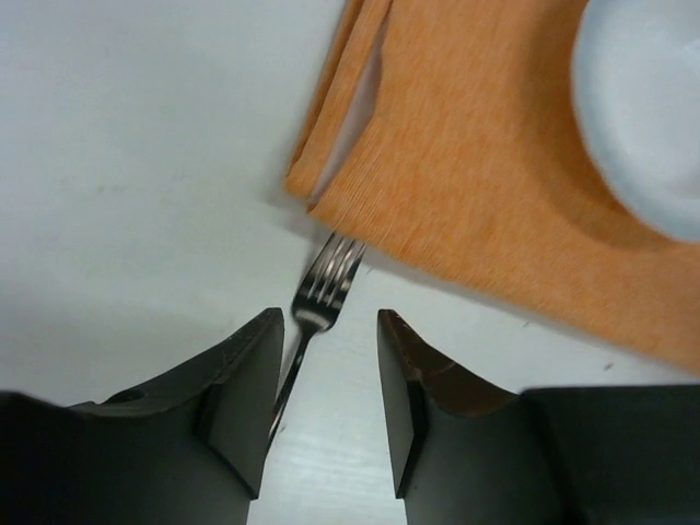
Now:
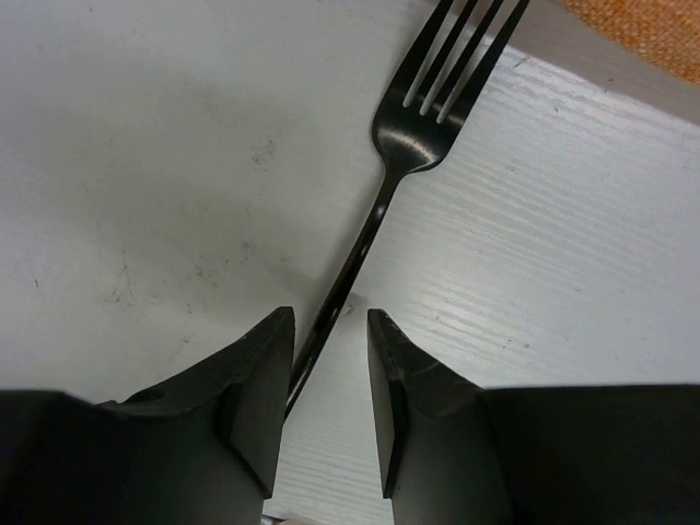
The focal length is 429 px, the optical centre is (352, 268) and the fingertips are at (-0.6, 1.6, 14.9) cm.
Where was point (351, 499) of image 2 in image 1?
out of view
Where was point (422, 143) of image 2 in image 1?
[320, 317]
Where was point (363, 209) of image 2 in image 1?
[289, 359]
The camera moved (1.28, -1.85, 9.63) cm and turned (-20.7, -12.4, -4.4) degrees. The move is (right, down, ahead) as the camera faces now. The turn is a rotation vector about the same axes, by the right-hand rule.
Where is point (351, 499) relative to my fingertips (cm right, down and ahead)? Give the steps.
Match in image 1: out of view, so can't triangulate
Depth by eye: about 19.5 cm
Right of the camera = (x - centre x) * depth / focal length = (351 - 352) * 19.5 / 429 = 0.0 cm
Down from the camera = (y - centre y) * depth / focal length = (499 - 268) * 19.5 / 429 = 10.5 cm
Offset = (right, down, depth) - fingertips = (0.0, 10.5, 19.5) - (-0.6, 1.6, 14.9) = (0.6, 8.9, 4.6) cm
Between the fingers? no
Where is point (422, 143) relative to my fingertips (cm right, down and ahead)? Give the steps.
Match in image 1: (320, 317)
Lens distortion: small
Without the rotation = (320, 317) rotated by (20.7, 12.4, 4.4) degrees = (417, 160)
Disparity in y = 160 - 143 = 17 px
Pixels from centre = 160 - 268 = -108 px
Depth = (focal length * move down - pixels from centre * move ahead) / disparity = (429 * (-1.85) - (-108) * 9.63) / 17 = (-793.65 - (-1040.04)) / 17 = 246.39 / 17 = 14.5 cm
Right of the camera = (x - centre x) * depth / focal length = (422 - 352) * 14.5 / 429 = 2.4 cm
Down from the camera = (y - centre y) * depth / focal length = (143 - 268) * 14.5 / 429 = -4.2 cm
Offset = (right, down, depth) - fingertips = (2.4, -4.2, 14.5) - (-0.6, 1.6, 14.9) = (3.0, -5.8, -0.4) cm
Between the fingers? no
